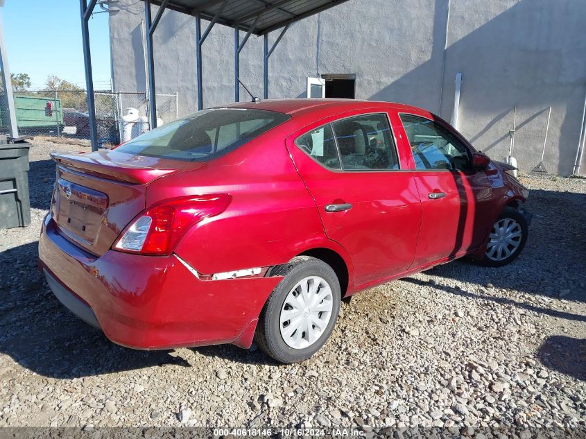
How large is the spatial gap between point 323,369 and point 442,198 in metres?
1.77

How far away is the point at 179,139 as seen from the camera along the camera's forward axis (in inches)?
126

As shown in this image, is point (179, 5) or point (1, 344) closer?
point (1, 344)

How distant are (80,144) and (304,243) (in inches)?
611

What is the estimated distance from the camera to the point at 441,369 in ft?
9.77

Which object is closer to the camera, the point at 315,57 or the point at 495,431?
the point at 495,431

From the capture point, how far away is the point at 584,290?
4270 millimetres

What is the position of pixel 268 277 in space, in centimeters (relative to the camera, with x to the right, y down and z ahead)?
(-15, 34, 264)

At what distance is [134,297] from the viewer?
2.29 meters

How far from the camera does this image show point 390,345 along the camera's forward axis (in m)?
3.25

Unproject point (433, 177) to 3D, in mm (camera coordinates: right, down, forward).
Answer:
(1179, -356, 3729)

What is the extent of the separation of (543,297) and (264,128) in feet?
10.1

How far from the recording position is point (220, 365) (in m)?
2.95

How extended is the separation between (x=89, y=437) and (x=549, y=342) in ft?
10.4

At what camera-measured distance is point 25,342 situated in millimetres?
3096

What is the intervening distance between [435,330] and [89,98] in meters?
4.85

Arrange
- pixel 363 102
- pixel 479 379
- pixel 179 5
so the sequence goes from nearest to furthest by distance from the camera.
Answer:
1. pixel 479 379
2. pixel 363 102
3. pixel 179 5

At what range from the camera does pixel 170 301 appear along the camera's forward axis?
7.63 ft

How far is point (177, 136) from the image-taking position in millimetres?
3285

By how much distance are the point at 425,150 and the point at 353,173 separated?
1030 mm

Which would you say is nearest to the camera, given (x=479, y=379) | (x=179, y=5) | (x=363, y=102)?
(x=479, y=379)

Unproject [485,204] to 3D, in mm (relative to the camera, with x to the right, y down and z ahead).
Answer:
(1842, -146, 4246)

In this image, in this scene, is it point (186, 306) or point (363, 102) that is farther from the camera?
point (363, 102)
